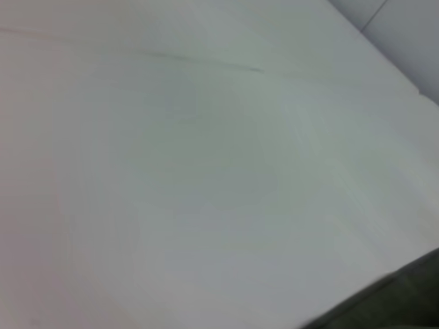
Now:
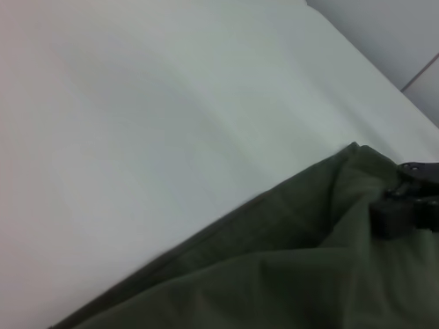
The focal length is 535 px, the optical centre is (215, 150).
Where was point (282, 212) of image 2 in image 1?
[410, 293]
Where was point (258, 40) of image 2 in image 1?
[375, 128]
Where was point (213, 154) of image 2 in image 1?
[345, 235]
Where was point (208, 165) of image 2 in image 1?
[342, 245]
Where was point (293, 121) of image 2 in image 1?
[412, 207]
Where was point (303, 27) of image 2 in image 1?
[416, 115]
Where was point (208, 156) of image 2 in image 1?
[341, 237]
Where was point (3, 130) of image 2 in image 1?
[191, 209]
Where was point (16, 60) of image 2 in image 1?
[194, 152]
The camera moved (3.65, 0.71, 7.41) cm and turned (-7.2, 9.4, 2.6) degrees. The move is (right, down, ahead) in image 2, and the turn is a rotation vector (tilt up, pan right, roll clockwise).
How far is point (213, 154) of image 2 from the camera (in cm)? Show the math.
Match in image 1: (345, 235)
Lens distortion: small
Corrected for the turn = (345, 235) rotated by (7.2, -9.4, -2.6) degrees = (256, 162)
Parallax in x = 256 - 213 = 43 px
Pixels from centre = 256 - 215 = 41 px
Depth = (focal length * move right - pixels from centre * move ahead) / parallax = (535 * 3.65 - 41 * 7.41) / 43 = (1952.75 - 303.81) / 43 = 1648.94 / 43 = 38.3 cm
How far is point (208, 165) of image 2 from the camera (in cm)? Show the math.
Match in image 1: (342, 245)
Lens distortion: small
Corrected for the turn = (342, 245) rotated by (7.2, -9.4, -2.6) degrees = (253, 172)
Parallax in x = 253 - 208 = 45 px
Pixels from centre = 253 - 215 = 38 px
Depth = (focal length * move right - pixels from centre * move ahead) / parallax = (535 * 3.65 - 38 * 7.41) / 45 = (1952.75 - 281.58) / 45 = 1671.17 / 45 = 37.1 cm
